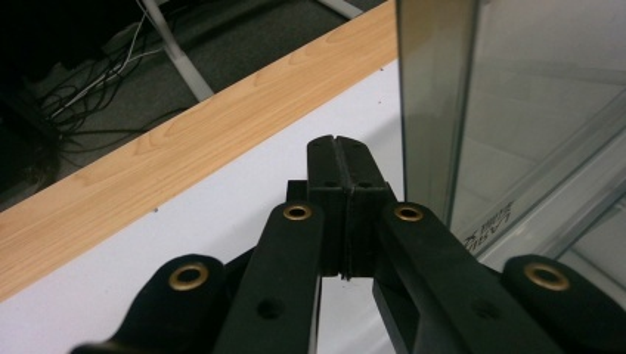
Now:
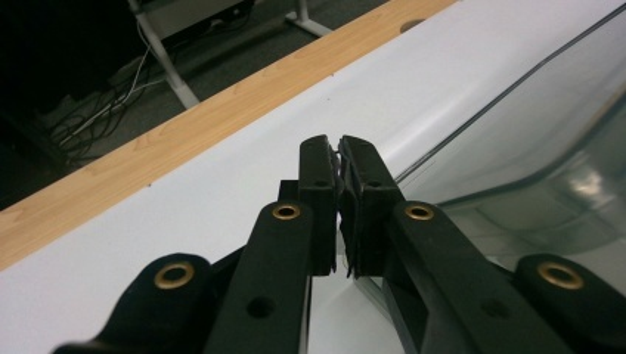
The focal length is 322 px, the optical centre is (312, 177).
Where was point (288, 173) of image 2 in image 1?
hidden
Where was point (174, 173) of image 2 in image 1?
[187, 194]
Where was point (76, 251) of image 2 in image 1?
[63, 299]
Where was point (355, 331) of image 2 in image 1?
out of view
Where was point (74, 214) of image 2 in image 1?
[62, 237]
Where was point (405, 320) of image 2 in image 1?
on the gripper
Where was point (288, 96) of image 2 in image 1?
[322, 92]
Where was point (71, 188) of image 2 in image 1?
[58, 201]
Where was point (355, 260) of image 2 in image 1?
on the gripper
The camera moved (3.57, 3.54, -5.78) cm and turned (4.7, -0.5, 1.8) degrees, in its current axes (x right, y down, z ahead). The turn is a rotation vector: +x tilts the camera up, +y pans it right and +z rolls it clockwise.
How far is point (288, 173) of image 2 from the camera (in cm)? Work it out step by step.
In image 1: hidden, so can't triangulate
Depth ≈ 25.6 cm
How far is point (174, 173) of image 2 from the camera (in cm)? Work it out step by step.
In image 1: (187, 194)
Lens distortion: small
Without the rotation = (187, 194) rotated by (-4.7, 0.5, -1.8) degrees = (190, 224)
Parallax in y = 224 - 173 = 51 px
Pixels from centre = 224 - 177 = 47 px
Depth = (focal length · move down - pixels from centre · move ahead) / parallax = (322 · 3.54 - 47 · (-5.78)) / 51 = (1139.88 - (-271.66)) / 51 = 1411.54 / 51 = 27.7 cm
